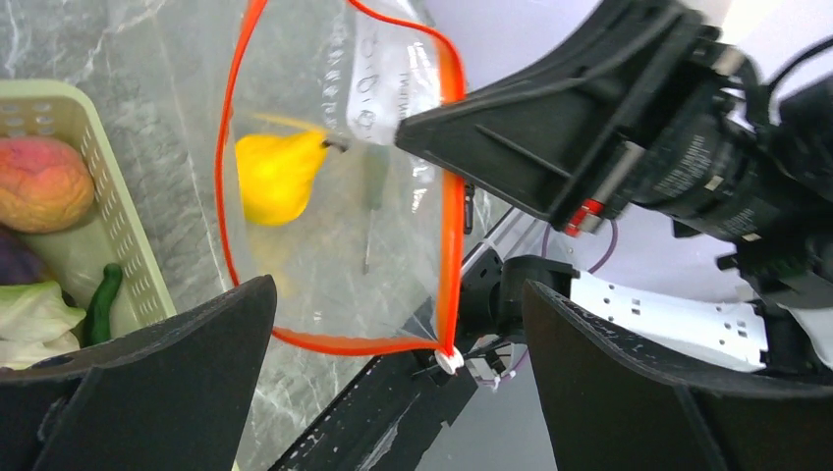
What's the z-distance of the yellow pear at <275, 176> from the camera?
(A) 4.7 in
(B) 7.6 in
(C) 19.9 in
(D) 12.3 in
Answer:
(D) 12.3 in
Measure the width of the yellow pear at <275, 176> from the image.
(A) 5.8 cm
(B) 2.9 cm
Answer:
(A) 5.8 cm
